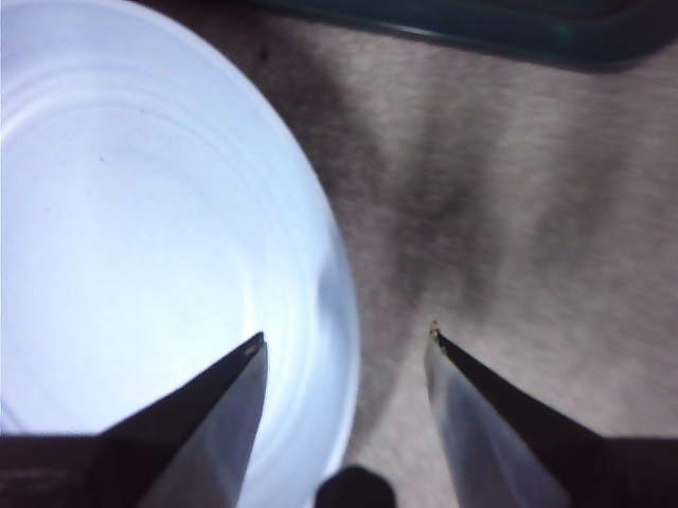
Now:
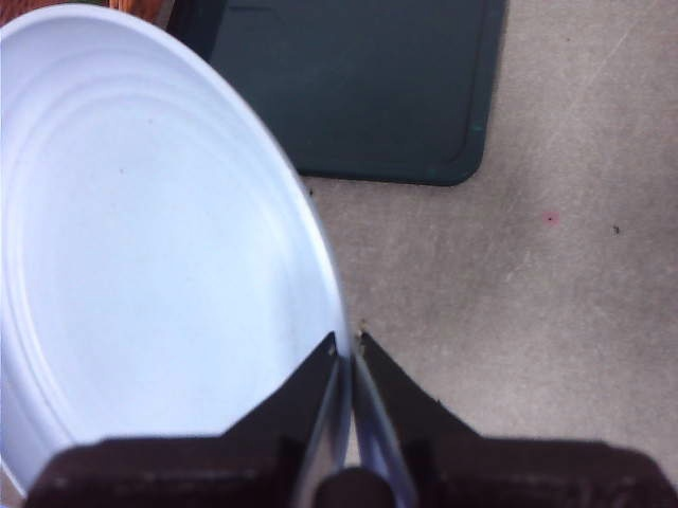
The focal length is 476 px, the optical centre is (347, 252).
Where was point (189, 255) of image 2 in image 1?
out of view
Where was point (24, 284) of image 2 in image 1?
out of view
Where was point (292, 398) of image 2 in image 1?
on the gripper
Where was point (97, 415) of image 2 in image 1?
out of view
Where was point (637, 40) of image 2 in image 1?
out of view
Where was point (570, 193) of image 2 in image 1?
out of view
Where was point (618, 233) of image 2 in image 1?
out of view
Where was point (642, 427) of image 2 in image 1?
out of view
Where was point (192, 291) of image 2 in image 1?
out of view
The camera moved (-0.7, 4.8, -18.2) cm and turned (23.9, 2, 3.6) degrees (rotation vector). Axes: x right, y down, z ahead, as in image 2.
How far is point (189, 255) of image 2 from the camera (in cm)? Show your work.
Match in image 1: out of view, so can't triangulate
Estimated depth ≈ 17.0 cm
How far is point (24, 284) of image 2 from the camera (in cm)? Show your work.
Match in image 1: out of view, so can't triangulate
Estimated depth ≈ 19.6 cm
